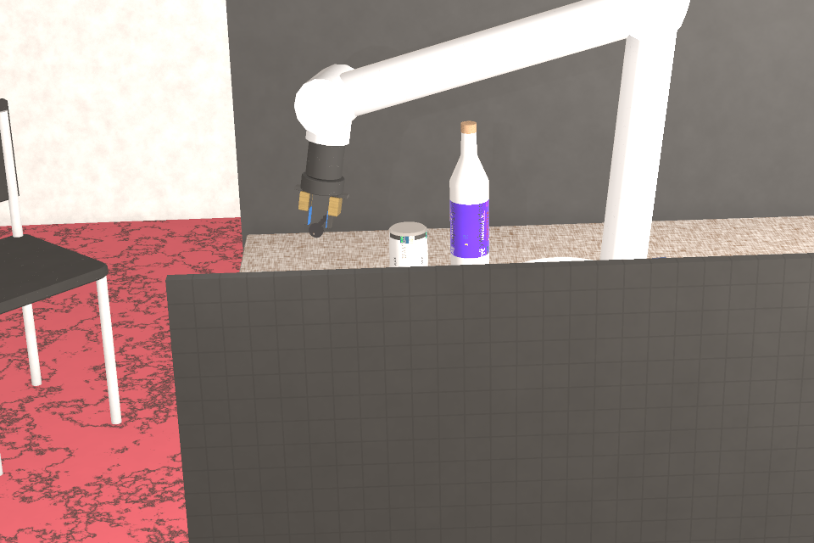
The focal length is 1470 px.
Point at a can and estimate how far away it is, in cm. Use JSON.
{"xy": [408, 244], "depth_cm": 280.3}
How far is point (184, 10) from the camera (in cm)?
535.2
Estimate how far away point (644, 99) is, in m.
2.285
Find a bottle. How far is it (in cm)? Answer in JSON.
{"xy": [469, 204], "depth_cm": 282.3}
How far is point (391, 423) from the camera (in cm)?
206.0
